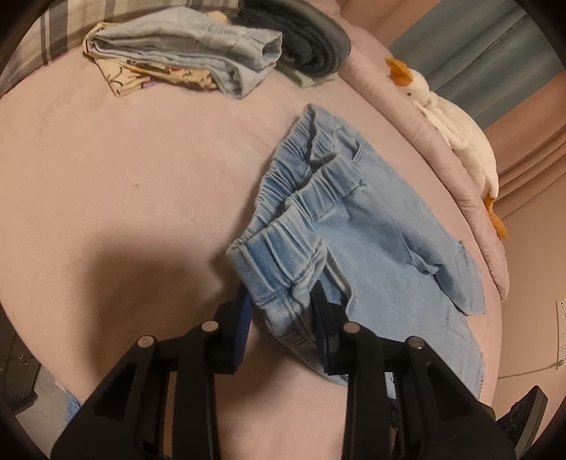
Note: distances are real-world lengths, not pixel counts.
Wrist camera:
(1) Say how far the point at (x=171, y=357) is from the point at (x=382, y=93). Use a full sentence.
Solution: Taking depth into account, the point at (x=171, y=357) and the point at (x=382, y=93) are 0.571 m apart.
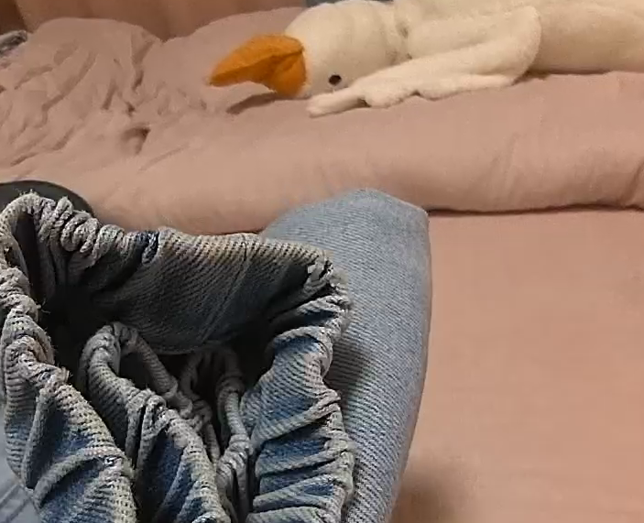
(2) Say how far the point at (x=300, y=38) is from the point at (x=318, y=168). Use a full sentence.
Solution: Taking depth into account, the point at (x=300, y=38) and the point at (x=318, y=168) are 0.280 m apart.
